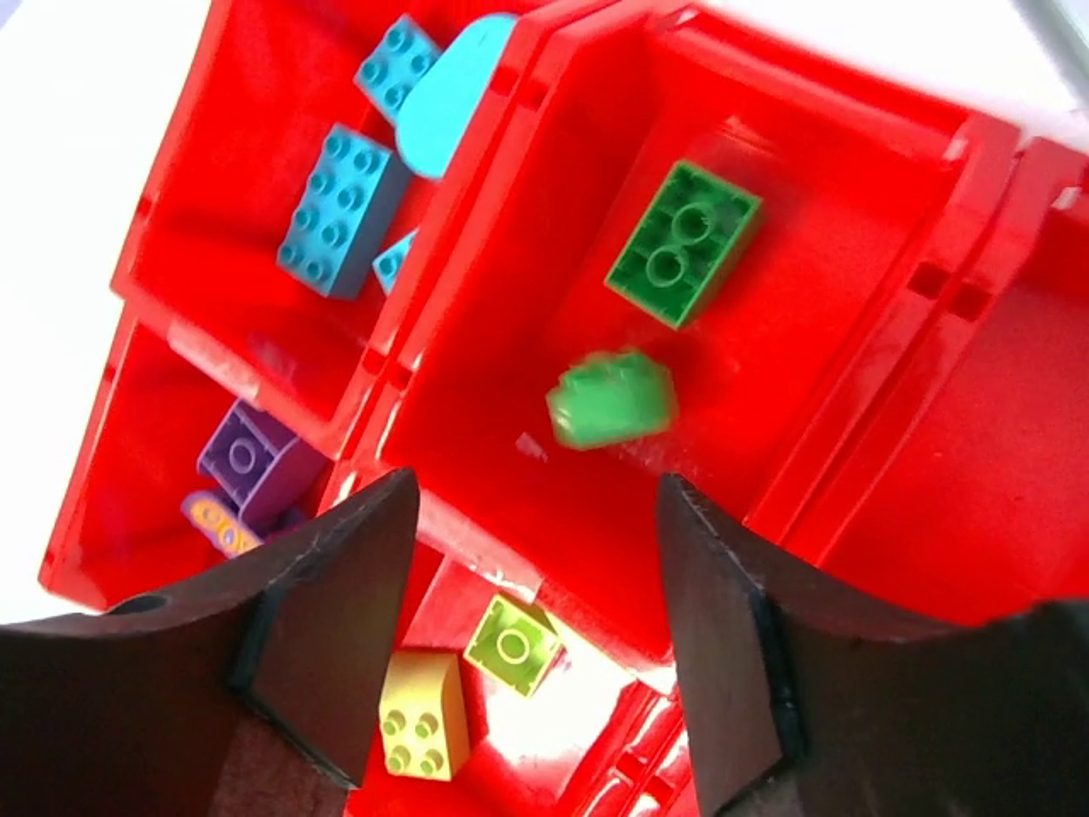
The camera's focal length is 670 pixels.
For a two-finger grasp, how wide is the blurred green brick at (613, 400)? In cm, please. 4 cm
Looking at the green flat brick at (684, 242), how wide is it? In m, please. 0.03 m
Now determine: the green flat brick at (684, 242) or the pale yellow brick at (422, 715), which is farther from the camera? the pale yellow brick
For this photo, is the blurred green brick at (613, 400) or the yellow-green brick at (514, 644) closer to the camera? the blurred green brick
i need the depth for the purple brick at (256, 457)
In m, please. 0.27 m
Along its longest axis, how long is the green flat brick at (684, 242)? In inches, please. 2 in
